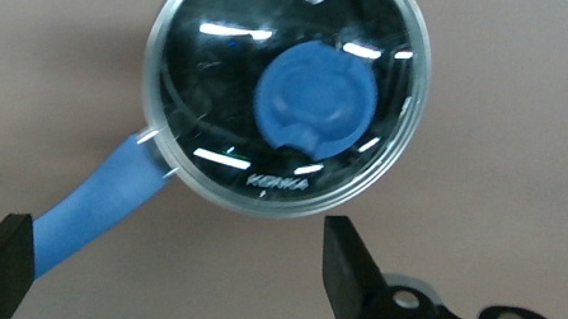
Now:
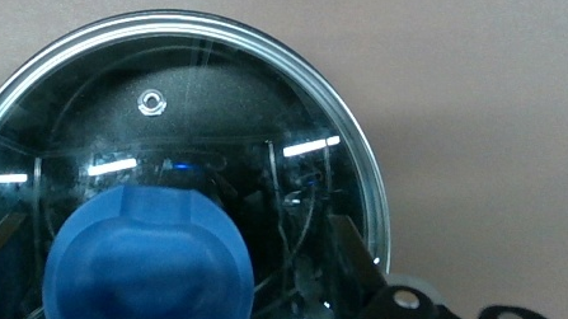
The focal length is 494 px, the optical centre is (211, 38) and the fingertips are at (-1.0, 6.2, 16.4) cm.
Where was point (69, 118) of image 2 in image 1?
out of view
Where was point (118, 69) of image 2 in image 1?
out of view
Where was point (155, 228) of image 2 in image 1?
[325, 71]
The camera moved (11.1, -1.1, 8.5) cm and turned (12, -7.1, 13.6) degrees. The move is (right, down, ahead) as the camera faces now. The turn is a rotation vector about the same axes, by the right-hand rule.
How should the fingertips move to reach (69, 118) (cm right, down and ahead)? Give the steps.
In image 1: out of view, so can't triangulate
Depth by eye ~ 20.2 cm
Right of the camera = (x - centre x) * depth / focal length = (69 - 211) * 20.2 / 494 = -5.8 cm
Down from the camera = (y - centre y) * depth / focal length = (118 - 38) * 20.2 / 494 = 3.3 cm
From the fingertips = (right, down, depth) - fingertips = (-5.8, 3.3, 20.2) - (-1.0, 6.2, 16.4) = (-4.8, -2.9, 3.8) cm
Between the fingers? no
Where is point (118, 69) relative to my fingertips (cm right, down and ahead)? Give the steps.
In image 1: out of view, so can't triangulate
Depth by eye ~ 20.1 cm
Right of the camera = (x - centre x) * depth / focal length = (118 - 211) * 20.1 / 494 = -3.8 cm
Down from the camera = (y - centre y) * depth / focal length = (69 - 38) * 20.1 / 494 = 1.3 cm
From the fingertips = (right, down, depth) - fingertips = (-3.8, 1.3, 20.1) - (-1.0, 6.2, 16.4) = (-2.8, -4.9, 3.7) cm
Between the fingers? no
